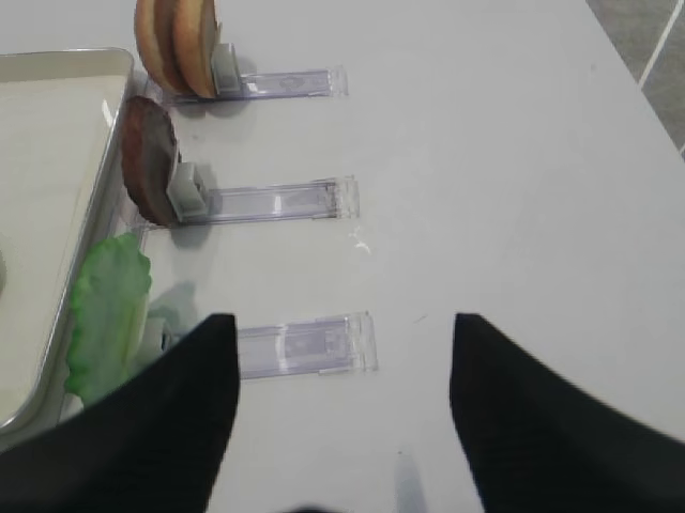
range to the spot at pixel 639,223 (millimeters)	394
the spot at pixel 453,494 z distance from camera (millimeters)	289
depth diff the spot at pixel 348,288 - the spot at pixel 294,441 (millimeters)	61
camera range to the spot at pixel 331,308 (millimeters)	358
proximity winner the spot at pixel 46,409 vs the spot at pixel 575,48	spot at pixel 46,409
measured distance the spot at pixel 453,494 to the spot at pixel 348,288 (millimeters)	144
